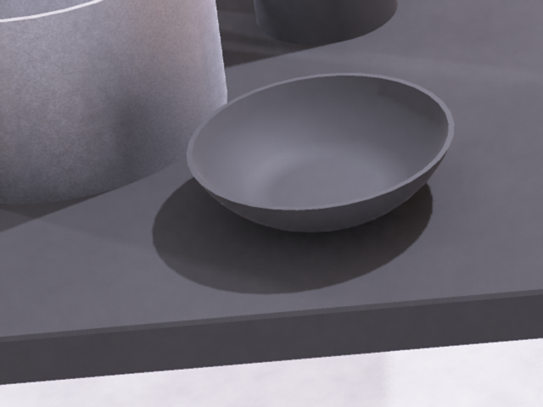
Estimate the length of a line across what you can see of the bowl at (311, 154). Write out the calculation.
True size: about 13.9 cm
Edge pixels: (192, 173), (453, 132)
Apparent size = sqrt((453 - 192)^2 + (173 - 132)^2) = 264 px
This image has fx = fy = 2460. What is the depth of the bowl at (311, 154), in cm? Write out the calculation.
Distance from the camera = focal length * true size / apparent size = 2460 * 13.9 / 264 = 129.5 cm
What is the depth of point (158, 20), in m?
1.340
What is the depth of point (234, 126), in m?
1.357
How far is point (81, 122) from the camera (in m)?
1.342
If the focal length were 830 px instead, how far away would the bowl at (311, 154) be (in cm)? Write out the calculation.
Distance from the camera = focal length * true size / apparent size = 830 * 13.9 / 264 = 43.7 cm
